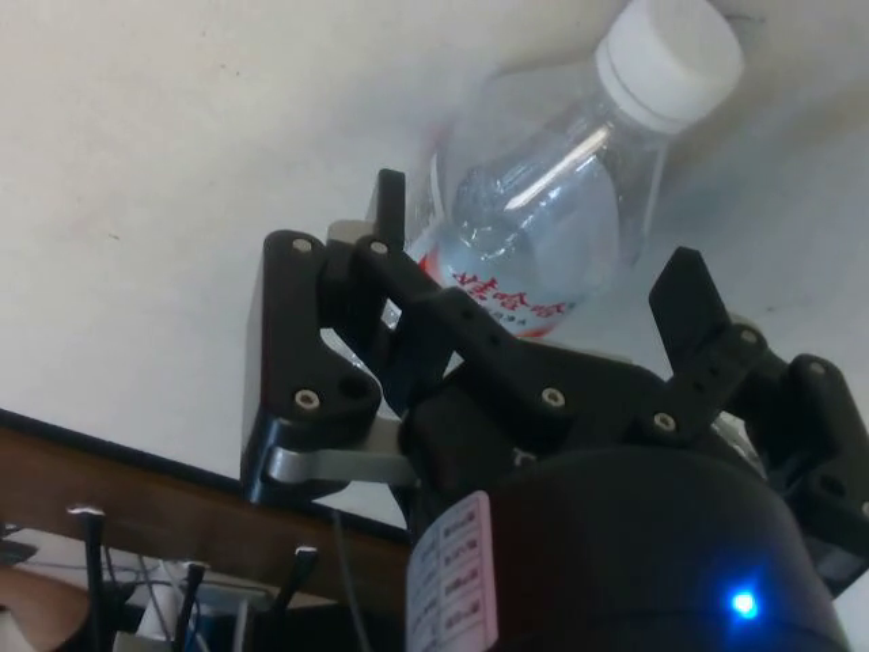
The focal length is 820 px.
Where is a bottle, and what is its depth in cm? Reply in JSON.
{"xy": [532, 204], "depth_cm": 22.7}
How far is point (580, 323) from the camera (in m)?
0.38
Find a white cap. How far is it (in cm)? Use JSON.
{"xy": [668, 57], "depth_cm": 18.7}
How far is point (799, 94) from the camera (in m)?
0.25
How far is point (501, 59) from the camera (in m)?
0.25
